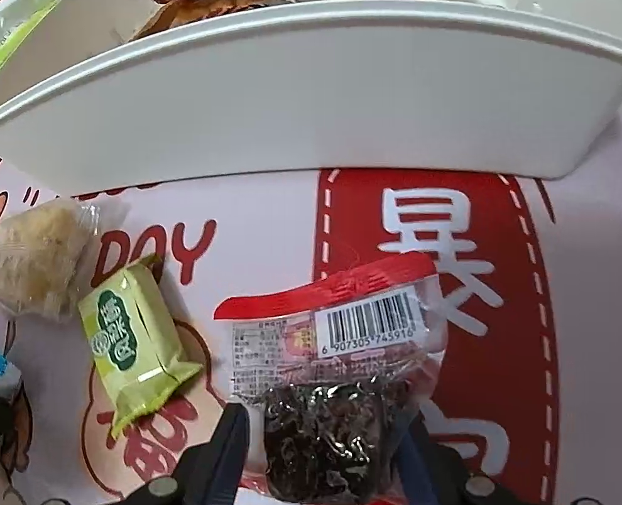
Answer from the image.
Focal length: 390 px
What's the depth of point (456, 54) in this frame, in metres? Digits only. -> 0.100
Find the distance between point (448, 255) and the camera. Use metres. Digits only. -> 0.147
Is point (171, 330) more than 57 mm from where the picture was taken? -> Yes.
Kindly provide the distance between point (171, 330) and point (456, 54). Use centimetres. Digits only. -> 13.9
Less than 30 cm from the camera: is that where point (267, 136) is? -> Yes.
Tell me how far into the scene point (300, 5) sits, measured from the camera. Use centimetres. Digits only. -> 9.4
